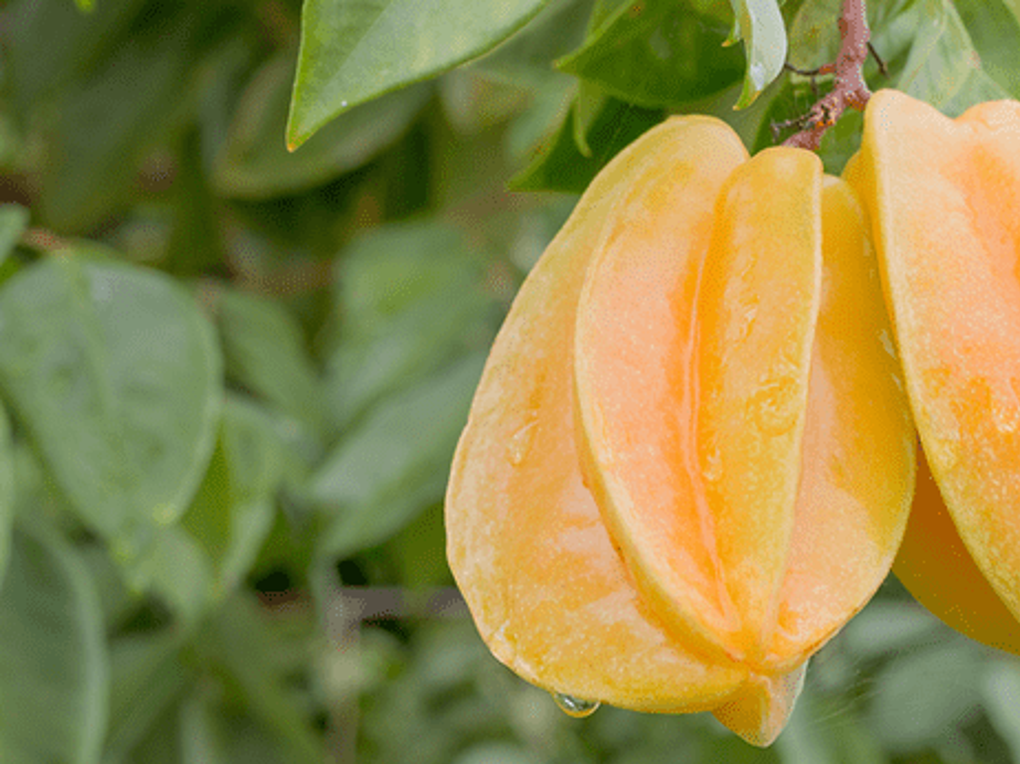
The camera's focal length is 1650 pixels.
- I want to know how far the point at <793, 255> is from the camera. Reply in plain English.
- From where the picture was taken, the point at <793, 255> is about 26.3cm away.
- How far off is the cluster of fruit from whoever took this picture? Reply in plain English.
- In this image, the depth of the cluster of fruit is roughly 25.9cm.
- Where along the depth axis is the ripe starfruit at <685, 436>, counting from the camera? Reply in plain English.
- The ripe starfruit at <685, 436> is at a depth of 26.0cm.
- How far away does the point at <943, 153> sit from the point where this was shot? Reply in plain English.
- The point at <943, 153> sits 27.8cm from the camera.
- Could you estimate how far the point at <840, 279> is from the camera? Reply in plain English.
- Seen from the camera, the point at <840, 279> lies at a depth of 27.1cm.
- What is the distance between the ripe starfruit at <685, 436> and the cluster of fruit at <864, 422>, measured point to point? Reply in plain English.
- The straight-line distance between the ripe starfruit at <685, 436> and the cluster of fruit at <864, 422> is 2.8cm.
